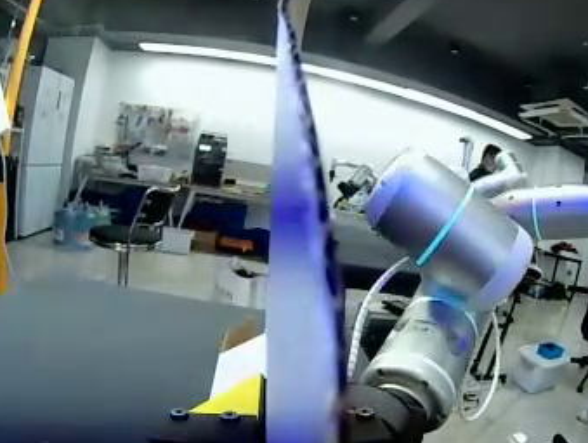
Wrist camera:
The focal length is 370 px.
Prompt: How far away from the viewer does the spot at pixel (13, 273) sit in m? Tell me briefly.
Response: I'd estimate 2.29 meters.

Prompt: What's the camera's distance to the spot at pixel (124, 193) in m? Tell me briefly.
Response: Looks like 4.21 meters.

Prompt: The spot at pixel (124, 193) from the spot at pixel (13, 273), distance in m? Tell me briefly.
Response: Around 2.07 meters.

Prompt: When you look at this photo, can you tell me which of the two, the spot at pixel (143, 136) or the spot at pixel (106, 405), is positioned farther away from the camera that took it? Tell me briefly.
Response: It's the spot at pixel (143, 136).

Prompt: Is the spot at pixel (111, 183) further back in the scene than the spot at pixel (339, 120)?
Response: no

Prompt: what is distance of the spot at pixel (202, 73) to the camera
Measure in m. Tell me briefly.
Response: 4.69 meters.

